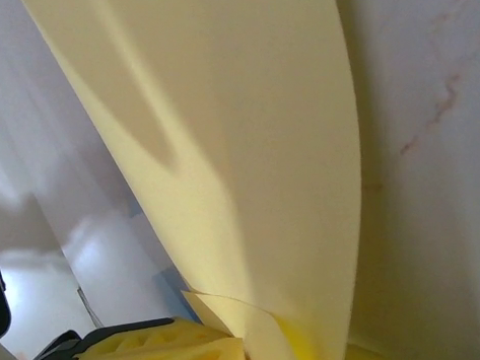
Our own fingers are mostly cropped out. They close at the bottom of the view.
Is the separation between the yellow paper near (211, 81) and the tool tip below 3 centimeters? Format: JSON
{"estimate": false}
